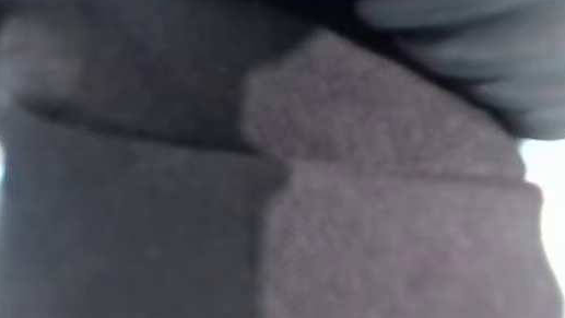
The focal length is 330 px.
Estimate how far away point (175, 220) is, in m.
0.055
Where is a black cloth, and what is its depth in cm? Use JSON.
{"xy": [239, 193], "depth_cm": 5.5}
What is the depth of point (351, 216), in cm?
5.9
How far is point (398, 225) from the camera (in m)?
0.061
